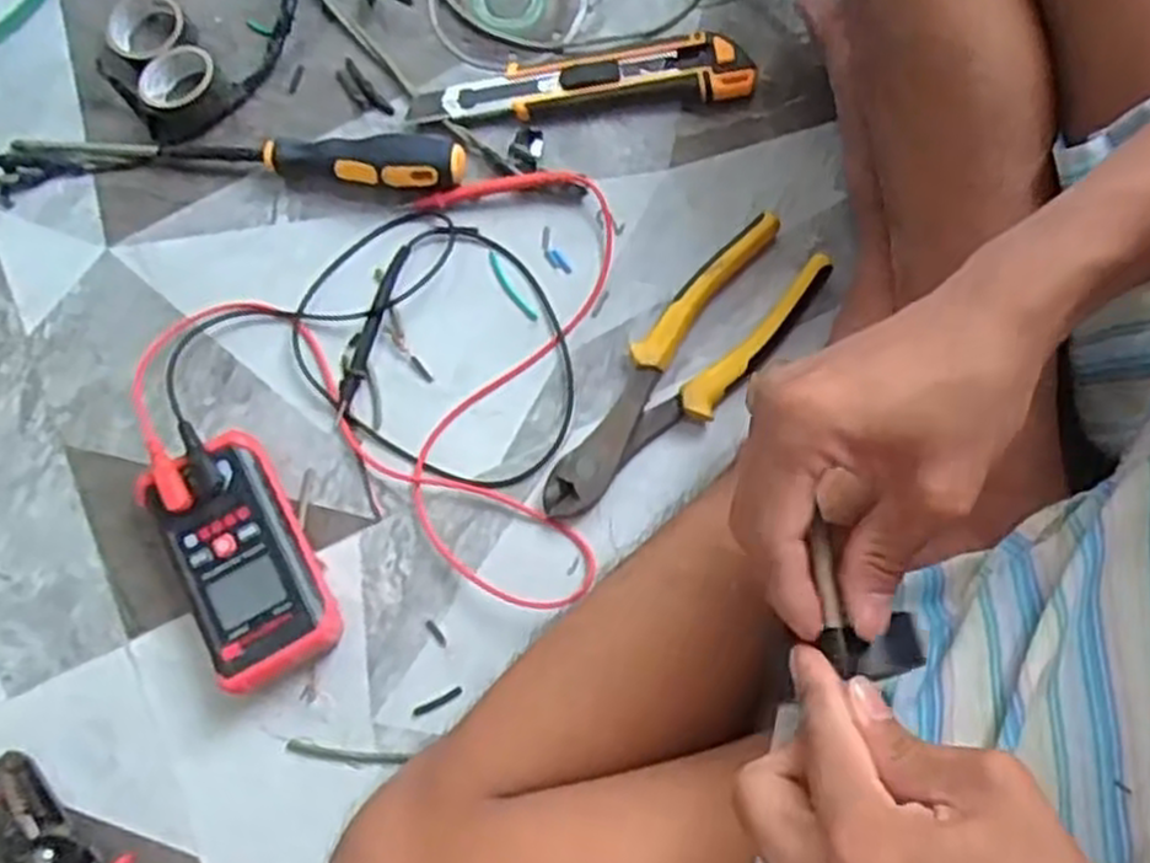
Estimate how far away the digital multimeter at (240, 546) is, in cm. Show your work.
Edge pixels: (196, 444), (295, 668)
True span parallel to the image plane: about 12.3 cm
Span in the image = sqrt((295 - 196)^2 + (668 - 444)^2) = 245 px
Focal length: about 940 px
Distance from the camera = focal length * true span / span in the image = 940 * 12.3 / 245 = 47.2 cm
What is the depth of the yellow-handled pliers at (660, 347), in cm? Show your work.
Edge pixels: (817, 251), (570, 520)
True span parallel to the image plane: about 19.7 cm
Span in the image = sqrt((817 - 570)^2 + (520 - 251)^2) = 365 px
Distance from the camera = focal length * true span / span in the image = 940 * 19.7 / 365 = 50.7 cm
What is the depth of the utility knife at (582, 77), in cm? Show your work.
Edge pixels: (417, 97), (757, 66)
True span parallel to the image plane: about 19.9 cm
Span in the image = sqrt((757 - 417)^2 + (97 - 66)^2) = 341 px
Distance from the camera = focal length * true span / span in the image = 940 * 19.9 / 341 = 54.9 cm
